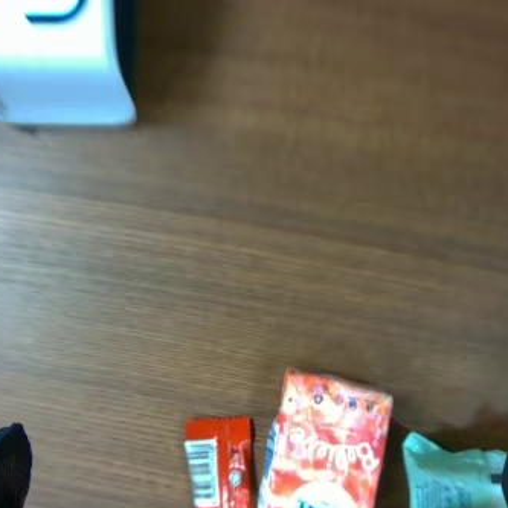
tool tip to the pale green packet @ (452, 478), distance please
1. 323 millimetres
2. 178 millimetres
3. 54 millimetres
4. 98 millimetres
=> 2
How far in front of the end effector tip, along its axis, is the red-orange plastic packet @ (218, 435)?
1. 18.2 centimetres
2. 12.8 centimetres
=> 2
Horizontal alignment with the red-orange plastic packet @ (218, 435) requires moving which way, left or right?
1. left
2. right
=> 1
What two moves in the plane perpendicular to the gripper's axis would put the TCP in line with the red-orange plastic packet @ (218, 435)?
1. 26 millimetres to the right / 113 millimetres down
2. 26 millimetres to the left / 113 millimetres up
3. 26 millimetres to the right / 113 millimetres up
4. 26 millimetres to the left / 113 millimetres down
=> 4
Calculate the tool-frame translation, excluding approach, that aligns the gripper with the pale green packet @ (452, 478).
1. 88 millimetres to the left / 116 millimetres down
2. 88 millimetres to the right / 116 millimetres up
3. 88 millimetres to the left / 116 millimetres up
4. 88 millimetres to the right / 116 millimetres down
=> 4
